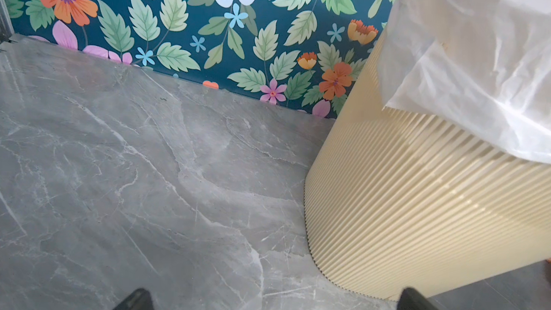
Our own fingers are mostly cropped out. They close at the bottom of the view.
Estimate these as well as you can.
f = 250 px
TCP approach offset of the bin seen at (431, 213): 10.2 centimetres
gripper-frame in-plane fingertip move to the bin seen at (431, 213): right: 12.4 centimetres; down: 4.3 centimetres
